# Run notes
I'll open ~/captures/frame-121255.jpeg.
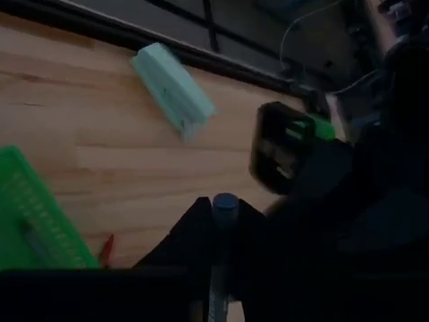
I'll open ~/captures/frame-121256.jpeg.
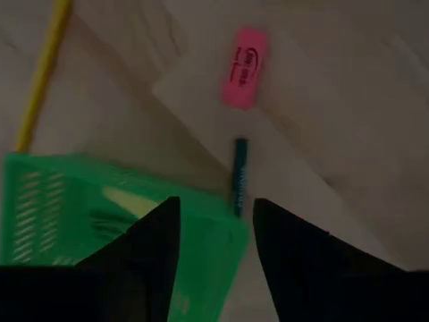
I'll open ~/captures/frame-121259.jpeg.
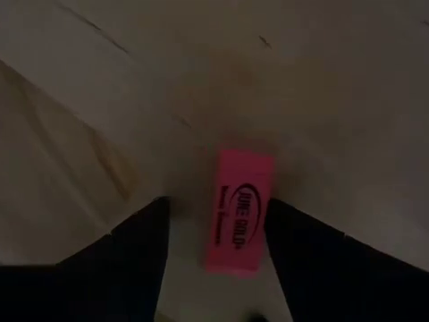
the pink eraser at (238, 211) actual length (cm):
4.8
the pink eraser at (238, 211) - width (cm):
1.9
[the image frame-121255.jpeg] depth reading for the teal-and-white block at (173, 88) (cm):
34.9
